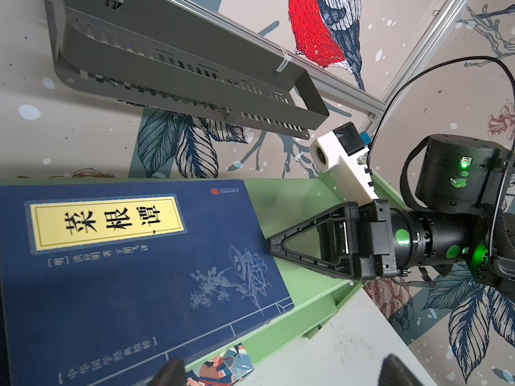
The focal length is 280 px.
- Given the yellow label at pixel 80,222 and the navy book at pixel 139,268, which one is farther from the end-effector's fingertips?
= yellow label
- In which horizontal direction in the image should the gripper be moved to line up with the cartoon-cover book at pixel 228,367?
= left
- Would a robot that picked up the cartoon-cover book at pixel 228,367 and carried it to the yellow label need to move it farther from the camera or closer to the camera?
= closer
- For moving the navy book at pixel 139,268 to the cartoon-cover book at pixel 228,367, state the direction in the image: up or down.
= down
